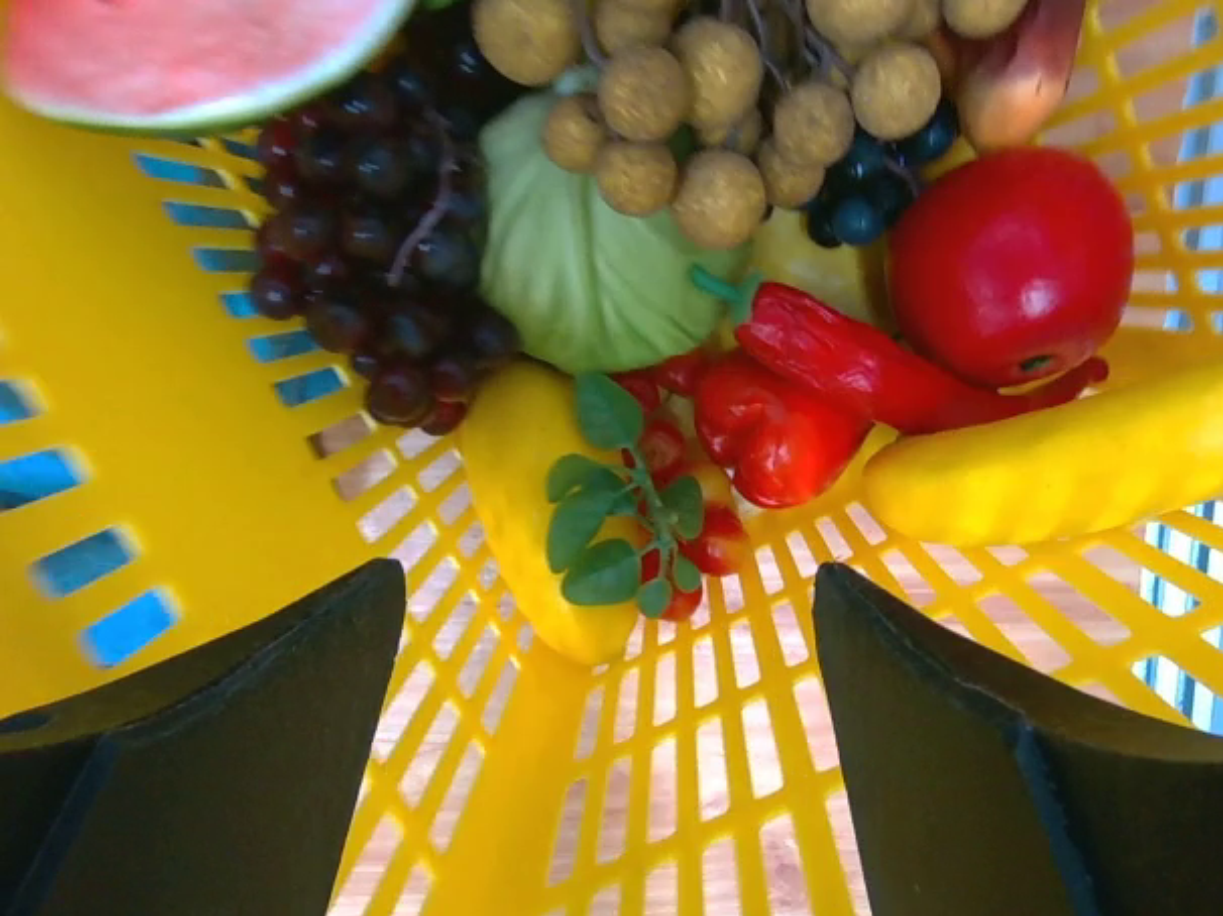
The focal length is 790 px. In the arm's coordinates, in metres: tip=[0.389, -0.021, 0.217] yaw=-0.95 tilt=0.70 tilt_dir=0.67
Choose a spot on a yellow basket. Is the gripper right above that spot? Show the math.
Yellow basket: pixel (638, 812)
Going straight down, the gripper lands at: (635, 478)
Offset right in the image ≈ 0.004 m
Offset up in the image ≈ -0.083 m
Image right, in the arm's axes = (cos(yaw), sin(yaw)) = (cos(-0.95), sin(-0.95)) = (0.582, -0.813)
Image up, in the arm's axes = (-sin(yaw), cos(yaw)) = (0.813, 0.582)
Move = offset right × image right + offset up × image up = 0.004 × (0.582, -0.813) + (-0.083) × (0.813, 0.582) = (-0.065, -0.052) m
Target = tip + move = (0.389, -0.021) + (-0.065, -0.052) = (0.324, -0.073) m
Length of the move = √((-0.065)² + (-0.052)²) = 0.083 m
Lined up (within 0.02 m)? 0.083 ≥ 0.02, so no
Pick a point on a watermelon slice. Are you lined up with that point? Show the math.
Watermelon slice: pixel (132, 65)
Going straight down, the gripper lands at: (635, 478)
Offset right in the image ≈ -0.108 m
Offset up in the image ≈ 0.105 m
Image right, in the arm's axes = (cos(yaw), sin(yaw)) = (cos(-0.95), sin(-0.95)) = (0.582, -0.813)
Image up, in the arm's axes = (-sin(yaw), cos(yaw)) = (0.813, 0.582)
Move = offset right × image right + offset up × image up = -0.108 × (0.582, -0.813) + 0.105 × (0.813, 0.582) = (0.023, 0.149) m
Target = tip + move = (0.389, -0.021) + (0.023, 0.149) = (0.412, 0.128) m
Length of the move = √(0.023² + 0.149²) = 0.151 m
Lined up (within 0.02 m)? 0.151 ≥ 0.02, so no
